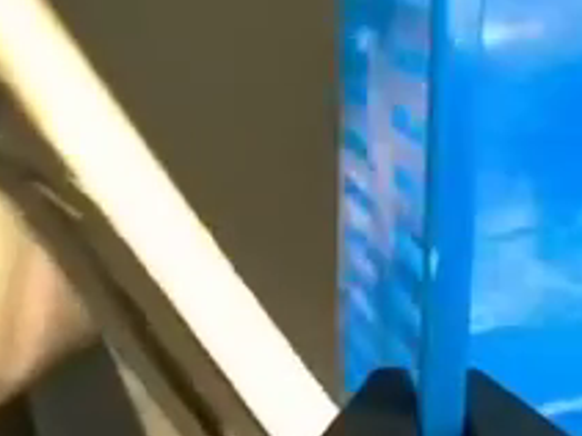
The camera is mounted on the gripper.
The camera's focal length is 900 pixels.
| distance from camera to point (528,4) | 17.1 centimeters |
| range to point (180,293) | 23.0 centimeters |
| point (26,136) z distance from camera | 23.5 centimeters |
| sensor-to-point (519,277) distance | 18.2 centimeters |
| real distance point (180,293) to point (100,255) | 2.3 centimeters |
| point (205,354) depth (from camera) | 23.0 centimeters |
